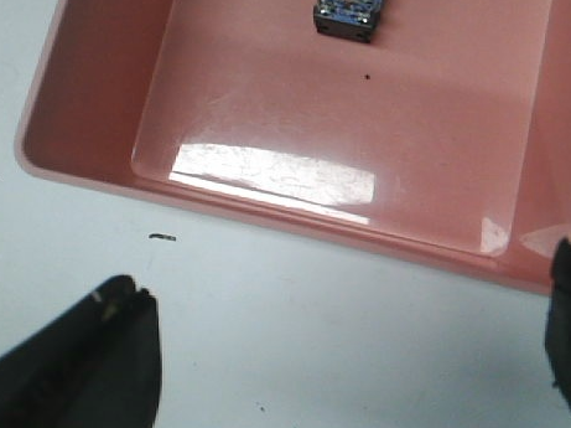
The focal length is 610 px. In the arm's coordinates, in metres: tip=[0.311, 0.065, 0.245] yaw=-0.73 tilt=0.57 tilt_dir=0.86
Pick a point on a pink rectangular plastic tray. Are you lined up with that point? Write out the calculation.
Pink rectangular plastic tray: at (448, 143)
Where the gripper would land: (356, 291)
Offset right in the picture ≈ 0.054 m
Offset up in the picture ≈ 0.081 m
Picture right, in the arm's axes = (cos(yaw), sin(yaw)) = (cos(-0.73), sin(-0.73)) = (0.745, -0.667)
Picture up, in the arm's axes = (-sin(yaw), cos(yaw)) = (0.667, 0.745)
Move = offset right · picture right + offset up · picture up = 0.054 · (0.745, -0.667) + 0.081 · (0.667, 0.745) = (0.094, 0.024) m
Target = tip + move = (0.311, 0.065) + (0.094, 0.024) = (0.405, 0.089) m
Length of the move = √(0.094² + 0.024²) = 0.097 m
Lined up (within 0.02 m)? 0.097 ≥ 0.02, so no
